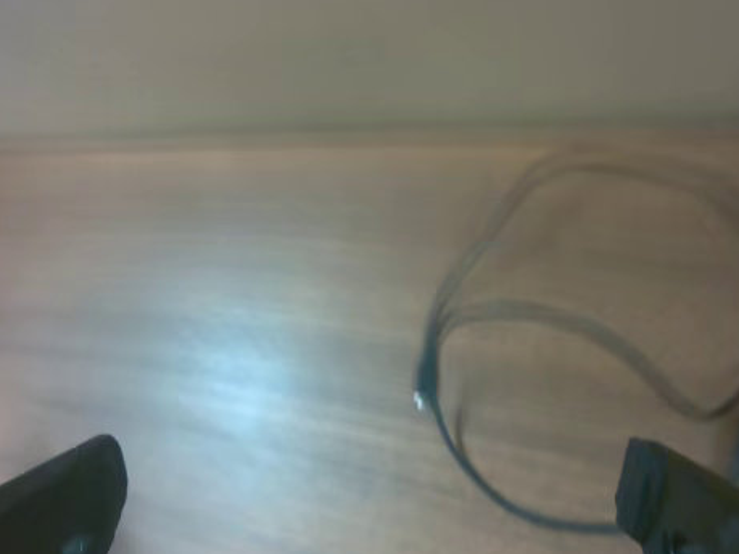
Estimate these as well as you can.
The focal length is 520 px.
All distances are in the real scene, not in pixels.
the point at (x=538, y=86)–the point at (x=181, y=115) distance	34.5 cm
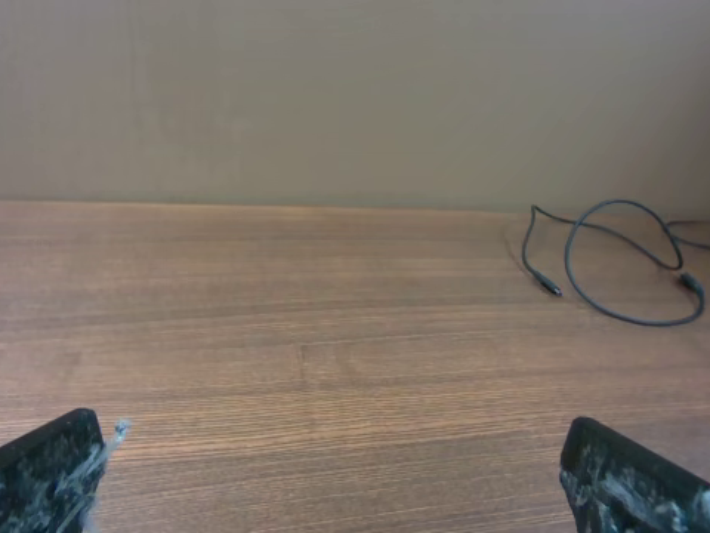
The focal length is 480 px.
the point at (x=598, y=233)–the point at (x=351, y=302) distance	41.4 cm
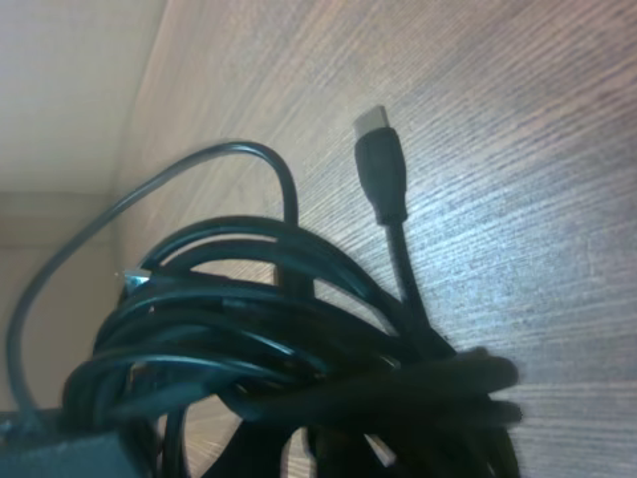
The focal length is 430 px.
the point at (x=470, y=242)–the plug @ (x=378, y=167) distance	6.2 cm
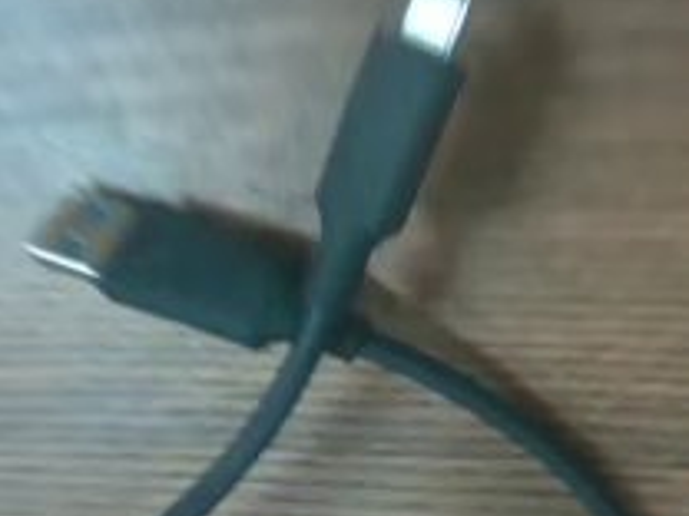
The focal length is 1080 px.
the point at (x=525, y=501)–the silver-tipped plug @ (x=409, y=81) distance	6.0 cm
